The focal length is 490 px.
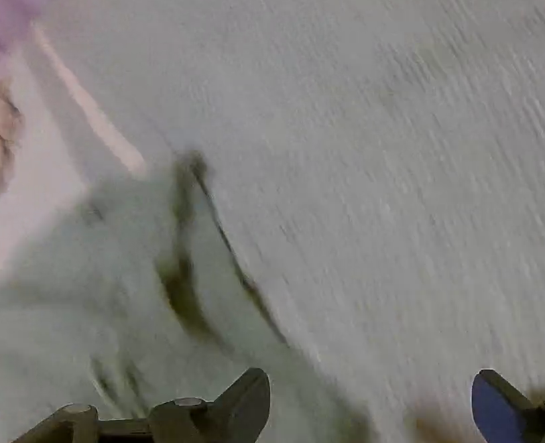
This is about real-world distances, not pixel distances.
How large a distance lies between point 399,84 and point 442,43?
0.143 feet

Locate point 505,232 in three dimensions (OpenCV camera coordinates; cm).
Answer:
(11.6, 0.4, 22.9)

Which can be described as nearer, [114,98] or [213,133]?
[213,133]

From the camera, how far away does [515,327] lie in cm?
20.6

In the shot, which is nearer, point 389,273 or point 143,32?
point 389,273

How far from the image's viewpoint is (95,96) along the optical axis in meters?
0.655

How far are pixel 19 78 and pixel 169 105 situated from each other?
76.1cm

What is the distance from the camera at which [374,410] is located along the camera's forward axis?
0.773ft

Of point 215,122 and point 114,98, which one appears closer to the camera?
point 215,122

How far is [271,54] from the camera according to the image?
431mm

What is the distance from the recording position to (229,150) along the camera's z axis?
0.404 m

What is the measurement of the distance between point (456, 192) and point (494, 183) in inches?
0.89

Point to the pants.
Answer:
[104,306]

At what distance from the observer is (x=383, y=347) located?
0.817 feet

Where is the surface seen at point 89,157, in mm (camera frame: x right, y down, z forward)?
(-227, -80, 578)

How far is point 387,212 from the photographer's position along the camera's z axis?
0.933 ft

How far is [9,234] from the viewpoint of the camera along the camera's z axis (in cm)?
66.1

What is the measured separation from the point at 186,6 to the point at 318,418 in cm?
54.4
